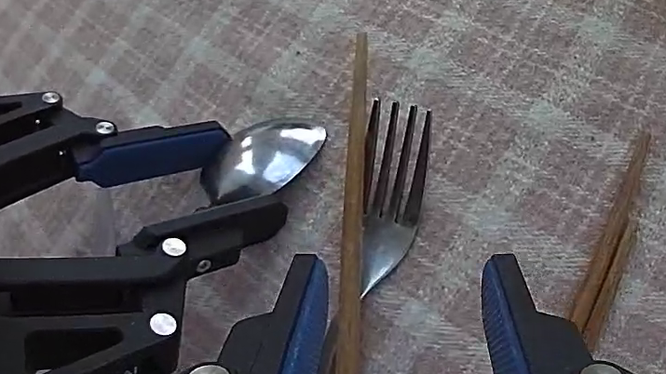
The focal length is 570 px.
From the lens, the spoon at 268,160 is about 20 centimeters away.
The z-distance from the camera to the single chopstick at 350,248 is 18 centimeters.
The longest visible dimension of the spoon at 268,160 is 5 centimeters.
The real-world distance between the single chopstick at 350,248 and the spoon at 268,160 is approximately 5 centimeters.
